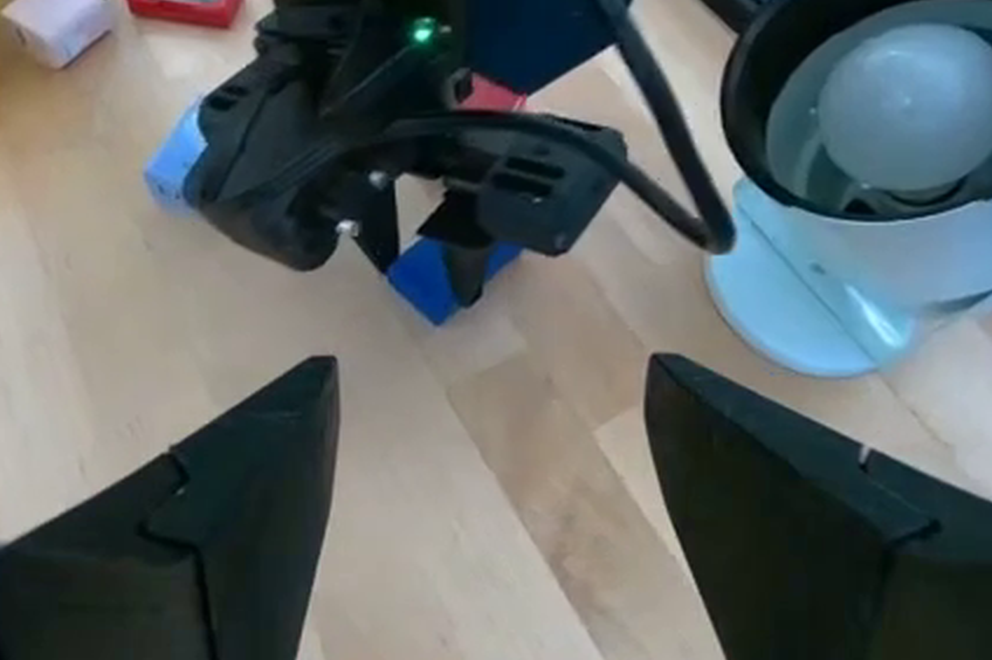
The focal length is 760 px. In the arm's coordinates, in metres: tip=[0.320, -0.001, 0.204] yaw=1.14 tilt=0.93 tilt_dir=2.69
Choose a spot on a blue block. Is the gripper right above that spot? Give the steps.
Blue block: pixel (169, 160)
Where the gripper would land: (436, 614)
Offset right in the image ≈ -0.132 m
Offset up in the image ≈ 0.199 m
Image right, in the arm's axes = (cos(yaw), sin(yaw)) = (cos(1.14), sin(1.14)) = (0.418, 0.909)
Image up, in the arm's axes = (-sin(yaw), cos(yaw)) = (-0.909, 0.418)
Move = offset right × image right + offset up × image up = -0.132 × (0.418, 0.909) + 0.199 × (-0.909, 0.418) = (-0.236, -0.037) m
Goal = tip + move = (0.320, -0.001) + (-0.236, -0.037) = (0.084, -0.038) m
Distance to move = √((-0.236)² + (-0.037)²) = 0.239 m
Lined up (within 0.02 m)? 0.239 ≥ 0.02, so no
